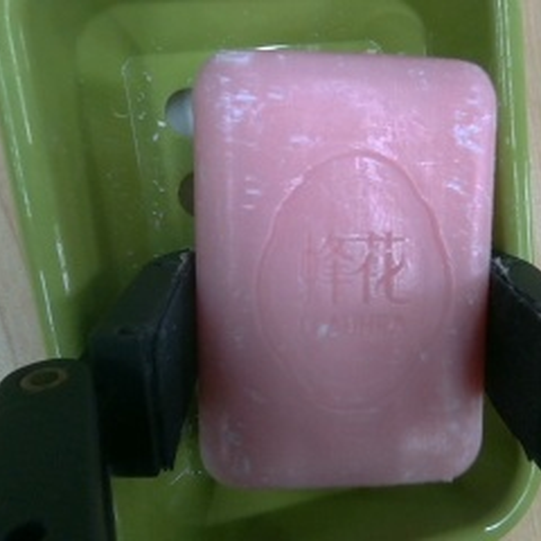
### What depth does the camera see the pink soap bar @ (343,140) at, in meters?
From where the picture was taken, the pink soap bar @ (343,140) is about 0.067 meters away.

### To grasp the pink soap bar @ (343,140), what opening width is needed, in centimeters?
To grasp the pink soap bar @ (343,140), the gripper must open about 4.3 centimeters.

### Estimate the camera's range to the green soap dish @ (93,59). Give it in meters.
The estimated depth of the green soap dish @ (93,59) from the camera is 0.089 meters.

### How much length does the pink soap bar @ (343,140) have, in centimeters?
A ruler laid along the pink soap bar @ (343,140) would read about 6.4 centimeters.

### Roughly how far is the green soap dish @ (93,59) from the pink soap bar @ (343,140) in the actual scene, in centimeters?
From the green soap dish @ (93,59) to the pink soap bar @ (343,140) it is 5.3 centimeters.

